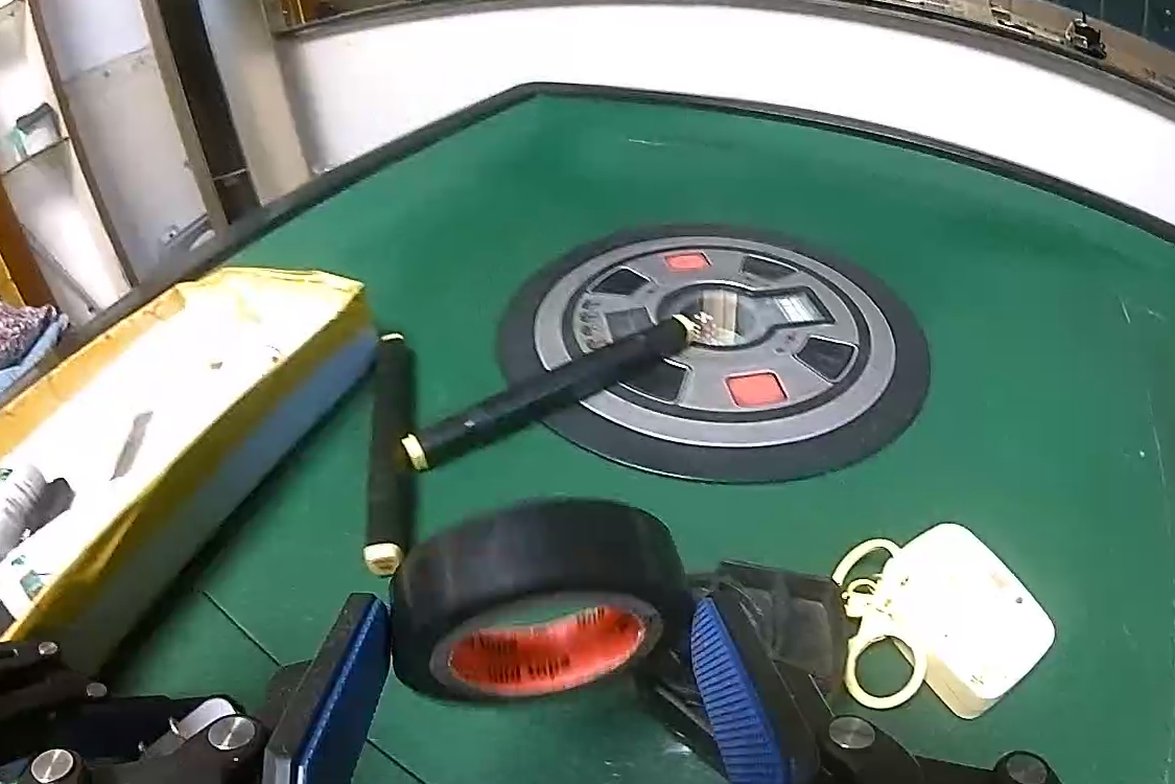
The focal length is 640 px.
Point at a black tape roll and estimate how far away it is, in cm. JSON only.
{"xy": [532, 598], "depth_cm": 10.4}
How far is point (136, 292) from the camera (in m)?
0.462
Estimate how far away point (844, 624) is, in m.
0.166
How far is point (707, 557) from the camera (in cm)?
22.1
